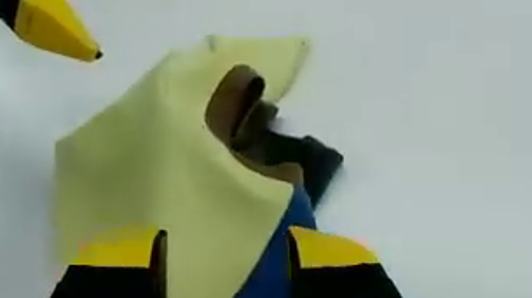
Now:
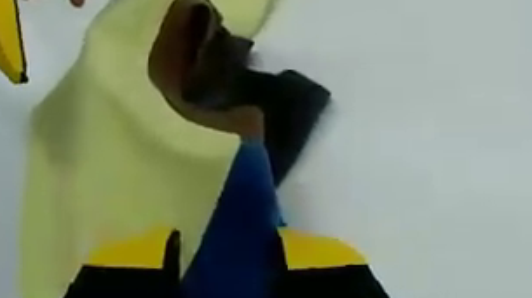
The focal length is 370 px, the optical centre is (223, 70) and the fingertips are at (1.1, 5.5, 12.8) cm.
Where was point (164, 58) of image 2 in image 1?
[219, 114]
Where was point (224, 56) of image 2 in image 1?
[260, 120]
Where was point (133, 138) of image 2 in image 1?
[200, 184]
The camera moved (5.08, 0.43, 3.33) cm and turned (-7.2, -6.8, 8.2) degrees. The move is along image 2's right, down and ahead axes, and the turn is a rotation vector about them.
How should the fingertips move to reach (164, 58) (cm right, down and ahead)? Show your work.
In image 1: (219, 114)
Lens distortion: small
Corrected for the turn = (219, 114) rotated by (7.2, 6.8, -8.2) degrees = (266, 65)
Shift in x = 266 − 164 = 102 px
Pixels from centre = 266 − 223 = 43 px
Depth = (focal length × move right − pixels from centre × move ahead) ÷ shift = (370 × 5.08 − 43 × 3.33) ÷ 102 = (1879.6 − 143.19) ÷ 102 = 1736.41 ÷ 102 = 17.0 cm
Right of the camera = (x − centre x) × depth ÷ focal length = (164 − 223) × 17.0 ÷ 370 = -2.7 cm
Down from the camera = (y − centre y) × depth ÷ focal length = (58 − 70) × 17.0 ÷ 370 = -0.6 cm
From the fingertips = (right, down, depth) − fingertips = (-2.7, -0.6, 17.0) − (1.1, 5.5, 12.8) = (-3.8, -6.1, 4.2) cm
Between the fingers? no
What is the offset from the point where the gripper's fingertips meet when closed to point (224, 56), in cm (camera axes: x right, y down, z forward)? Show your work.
In image 1: (260, 120)
Lens distortion: small
Corrected for the turn = (260, 120) rotated by (7.2, 6.8, -8.2) degrees = (308, 65)
Shift in x = 308 − 224 = 84 px
Pixels from centre = 308 − 223 = 85 px
Depth = (focal length × move right − pixels from centre × move ahead) ÷ shift = (370 × 5.08 − 85 × 3.33) ÷ 84 = (1879.6 − 283.05) ÷ 84 = 1596.55 ÷ 84 = 19.0 cm
Right of the camera = (x − centre x) × depth ÷ focal length = (224 − 223) × 19.0 ÷ 370 = 0.1 cm
Down from the camera = (y − centre y) × depth ÷ focal length = (56 − 70) × 19.0 ÷ 370 = -0.7 cm
From the fingertips = (right, down, depth) − fingertips = (0.1, -0.7, 19.0) − (1.1, 5.5, 12.8) = (-1.0, -6.2, 6.2) cm
Between the fingers? no
